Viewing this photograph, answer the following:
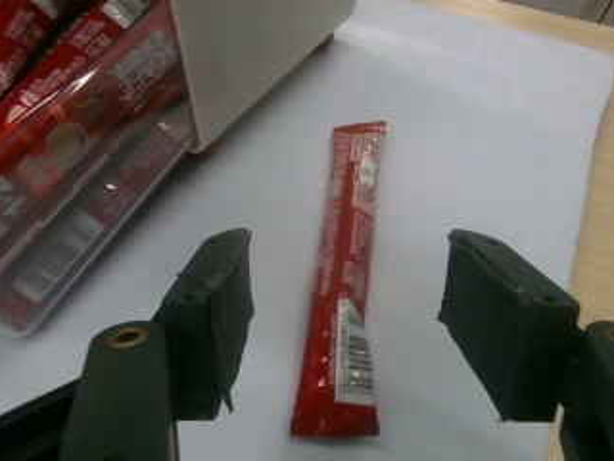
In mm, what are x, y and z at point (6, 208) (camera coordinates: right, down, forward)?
(-84, -6, 116)

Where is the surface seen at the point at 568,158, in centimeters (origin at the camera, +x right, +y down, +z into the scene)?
(13.9, -3.8, 21.8)

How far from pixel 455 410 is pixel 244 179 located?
0.427 ft

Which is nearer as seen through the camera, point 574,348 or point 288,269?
point 574,348

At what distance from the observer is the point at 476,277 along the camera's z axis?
8.3cm

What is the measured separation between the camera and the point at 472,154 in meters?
0.215

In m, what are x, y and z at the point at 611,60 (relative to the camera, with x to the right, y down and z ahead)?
(0.209, -0.117, 0.282)

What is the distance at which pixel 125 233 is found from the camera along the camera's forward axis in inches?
6.95

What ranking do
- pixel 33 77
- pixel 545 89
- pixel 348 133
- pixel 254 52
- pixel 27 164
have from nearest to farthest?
pixel 27 164, pixel 33 77, pixel 254 52, pixel 348 133, pixel 545 89

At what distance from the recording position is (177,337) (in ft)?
0.226

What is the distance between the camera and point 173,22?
0.455 feet

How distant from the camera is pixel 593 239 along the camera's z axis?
205 millimetres

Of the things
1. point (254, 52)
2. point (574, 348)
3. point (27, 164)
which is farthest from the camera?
point (254, 52)

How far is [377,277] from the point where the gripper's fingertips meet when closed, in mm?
60

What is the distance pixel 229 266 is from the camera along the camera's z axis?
0.264 feet

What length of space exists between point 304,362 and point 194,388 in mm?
71

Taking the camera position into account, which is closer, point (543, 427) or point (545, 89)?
point (543, 427)

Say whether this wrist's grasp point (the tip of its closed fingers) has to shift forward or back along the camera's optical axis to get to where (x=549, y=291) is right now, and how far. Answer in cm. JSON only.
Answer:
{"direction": "back", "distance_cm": 4.2}

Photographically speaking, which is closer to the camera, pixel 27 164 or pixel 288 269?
pixel 27 164

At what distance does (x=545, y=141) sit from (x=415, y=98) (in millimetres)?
75

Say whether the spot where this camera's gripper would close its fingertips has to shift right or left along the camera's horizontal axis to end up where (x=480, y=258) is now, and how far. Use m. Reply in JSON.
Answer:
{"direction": "right", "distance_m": 0.026}

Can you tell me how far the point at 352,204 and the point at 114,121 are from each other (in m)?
0.093

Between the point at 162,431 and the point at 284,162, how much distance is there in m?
0.168

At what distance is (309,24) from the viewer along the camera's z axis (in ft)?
0.719

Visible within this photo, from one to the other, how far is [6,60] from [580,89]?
30.2 centimetres

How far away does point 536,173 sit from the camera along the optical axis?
20.9 cm

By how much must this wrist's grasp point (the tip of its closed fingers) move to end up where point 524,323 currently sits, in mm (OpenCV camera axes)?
(27, 9, -43)
